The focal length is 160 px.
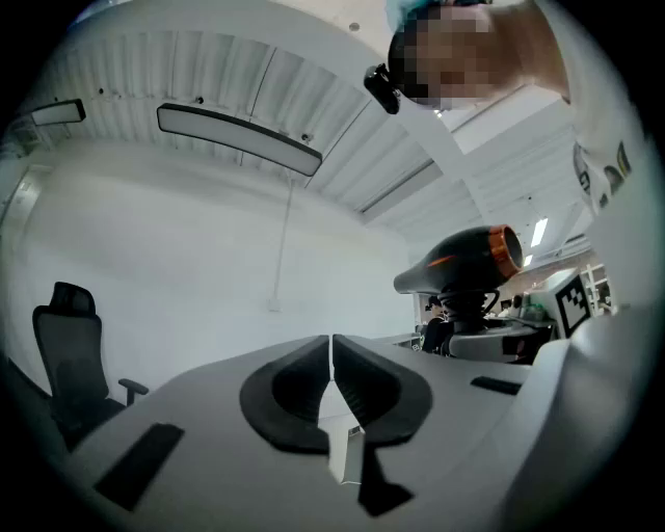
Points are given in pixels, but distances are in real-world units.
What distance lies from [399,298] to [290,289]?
1528 millimetres

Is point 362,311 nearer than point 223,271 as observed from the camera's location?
No

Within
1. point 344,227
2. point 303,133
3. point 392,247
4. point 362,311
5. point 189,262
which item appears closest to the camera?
point 189,262

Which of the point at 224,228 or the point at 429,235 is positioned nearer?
the point at 224,228

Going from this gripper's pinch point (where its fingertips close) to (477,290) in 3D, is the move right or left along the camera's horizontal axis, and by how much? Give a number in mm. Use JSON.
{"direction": "right", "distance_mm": 173}

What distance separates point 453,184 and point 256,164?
221.3cm

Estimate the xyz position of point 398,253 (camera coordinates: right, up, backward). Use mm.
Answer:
(1049, 155, -2360)

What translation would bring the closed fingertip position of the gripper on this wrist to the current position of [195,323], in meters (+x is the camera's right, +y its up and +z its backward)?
(-0.920, -0.356, -0.704)

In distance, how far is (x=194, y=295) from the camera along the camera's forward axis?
864 millimetres

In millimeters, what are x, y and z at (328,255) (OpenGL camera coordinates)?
(-33, 79, -1594)

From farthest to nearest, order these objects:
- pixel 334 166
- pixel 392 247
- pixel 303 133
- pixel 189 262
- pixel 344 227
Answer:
pixel 392 247 → pixel 344 227 → pixel 334 166 → pixel 303 133 → pixel 189 262

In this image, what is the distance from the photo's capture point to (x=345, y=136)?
1.09m

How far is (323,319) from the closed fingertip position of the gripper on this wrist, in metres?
1.32

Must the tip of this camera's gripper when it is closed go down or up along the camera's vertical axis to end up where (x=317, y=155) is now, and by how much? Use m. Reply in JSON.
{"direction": "up", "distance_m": 0.780}

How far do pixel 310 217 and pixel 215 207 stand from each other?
90.1 cm

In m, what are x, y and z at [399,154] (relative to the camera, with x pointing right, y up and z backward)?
(0.627, 1.012, -1.220)

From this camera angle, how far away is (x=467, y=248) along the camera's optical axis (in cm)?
15.6

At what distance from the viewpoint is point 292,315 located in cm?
121.1

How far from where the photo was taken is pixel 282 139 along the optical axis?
808mm

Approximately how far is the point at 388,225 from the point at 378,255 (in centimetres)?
64.8

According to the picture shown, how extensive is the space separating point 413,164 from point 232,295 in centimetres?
198.1

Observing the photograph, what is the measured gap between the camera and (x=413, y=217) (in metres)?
2.14

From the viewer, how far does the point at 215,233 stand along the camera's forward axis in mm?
1053

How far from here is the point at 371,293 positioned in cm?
176.7

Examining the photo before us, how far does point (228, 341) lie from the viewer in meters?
0.90

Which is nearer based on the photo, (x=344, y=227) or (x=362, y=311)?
(x=362, y=311)

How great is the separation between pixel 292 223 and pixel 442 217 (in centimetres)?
219.9
